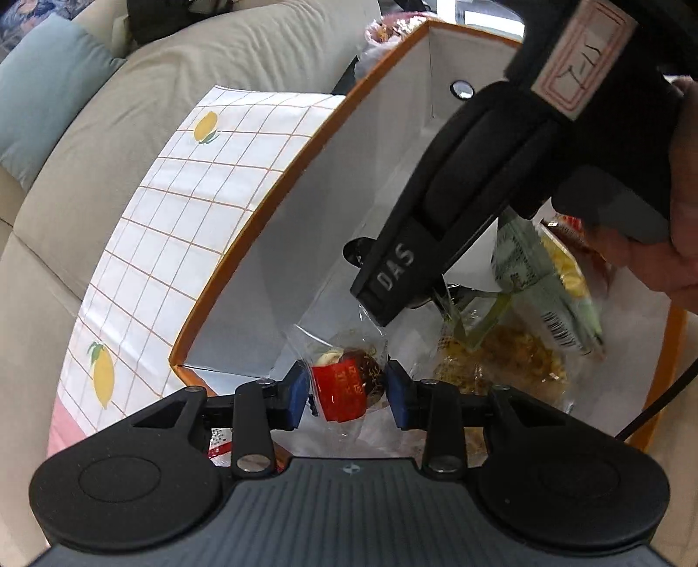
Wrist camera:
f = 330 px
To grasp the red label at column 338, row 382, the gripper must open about 1.9 centimetres.
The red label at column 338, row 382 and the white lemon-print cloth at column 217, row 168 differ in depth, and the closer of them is the red label.
